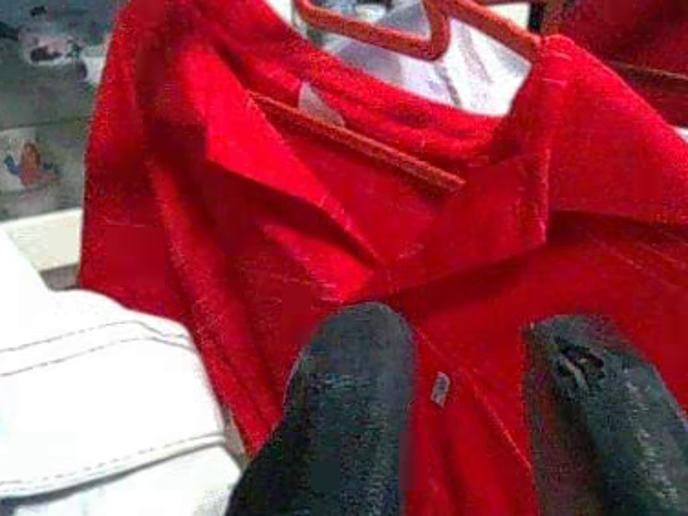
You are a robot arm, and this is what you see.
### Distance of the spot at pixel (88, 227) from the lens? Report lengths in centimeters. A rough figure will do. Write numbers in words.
Thirty-nine centimetres.

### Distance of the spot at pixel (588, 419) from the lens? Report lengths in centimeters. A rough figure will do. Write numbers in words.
Seven centimetres.

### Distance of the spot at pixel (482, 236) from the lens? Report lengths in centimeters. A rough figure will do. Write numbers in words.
Twenty-seven centimetres.

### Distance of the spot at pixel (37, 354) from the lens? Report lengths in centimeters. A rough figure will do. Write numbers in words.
Twenty centimetres.

